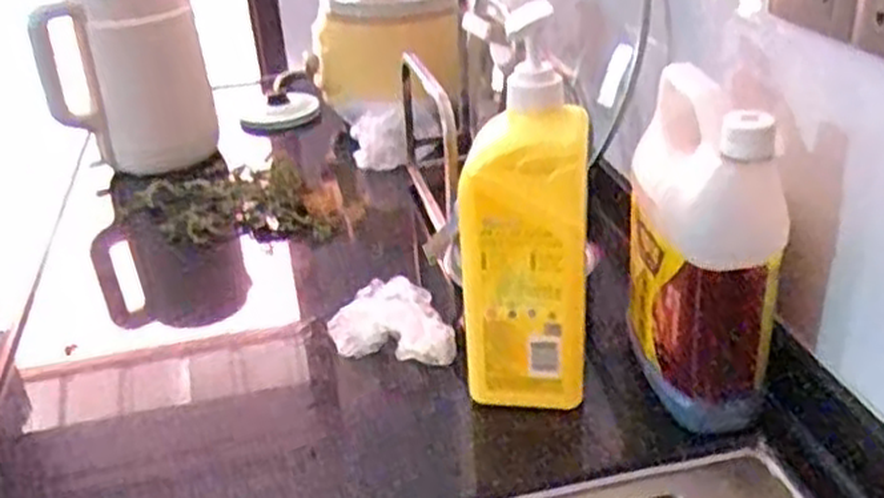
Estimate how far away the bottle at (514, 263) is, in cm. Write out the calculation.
Edges: (527, 77), (520, 407)
True size ≈ 22.8 cm
Size in the image = √((527 - 520)² + (407 - 77)²) = 330 px
Focal length ≈ 890 px
Depth = focal length × true size / size in the image = 890 × 22.8 / 330 = 61.5 cm
